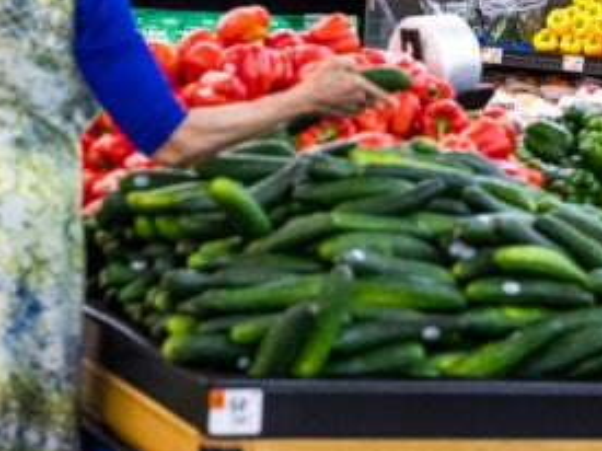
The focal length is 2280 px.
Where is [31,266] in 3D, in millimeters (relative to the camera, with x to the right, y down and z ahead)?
(-421, 64, 3581)

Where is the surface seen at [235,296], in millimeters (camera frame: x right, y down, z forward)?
(-96, 104, 3329)

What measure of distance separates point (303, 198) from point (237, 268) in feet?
0.66

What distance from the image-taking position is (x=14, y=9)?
141 inches

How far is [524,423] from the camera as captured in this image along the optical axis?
10.9ft

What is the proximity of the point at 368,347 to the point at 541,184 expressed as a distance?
3.73ft

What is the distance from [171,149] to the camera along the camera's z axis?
3.58m

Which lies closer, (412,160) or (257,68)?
(412,160)

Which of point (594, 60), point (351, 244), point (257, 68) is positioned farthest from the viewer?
point (594, 60)

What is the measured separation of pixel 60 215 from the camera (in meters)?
3.61

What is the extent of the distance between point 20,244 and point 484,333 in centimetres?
74

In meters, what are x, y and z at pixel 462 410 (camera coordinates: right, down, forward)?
(0.23, 0.27, 3.28)

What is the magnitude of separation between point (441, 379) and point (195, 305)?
380 mm

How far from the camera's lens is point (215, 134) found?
141 inches

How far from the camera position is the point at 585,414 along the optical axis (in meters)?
3.34

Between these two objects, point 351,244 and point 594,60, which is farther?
point 594,60

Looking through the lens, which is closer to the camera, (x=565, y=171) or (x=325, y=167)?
(x=325, y=167)

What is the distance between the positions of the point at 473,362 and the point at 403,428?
0.16 m

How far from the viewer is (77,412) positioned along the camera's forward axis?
3.73 metres

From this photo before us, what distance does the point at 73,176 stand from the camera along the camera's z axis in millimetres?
3658

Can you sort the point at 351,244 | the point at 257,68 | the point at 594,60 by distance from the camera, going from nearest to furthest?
the point at 351,244 → the point at 257,68 → the point at 594,60

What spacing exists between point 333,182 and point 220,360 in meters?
0.40

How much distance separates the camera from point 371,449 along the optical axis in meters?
3.24
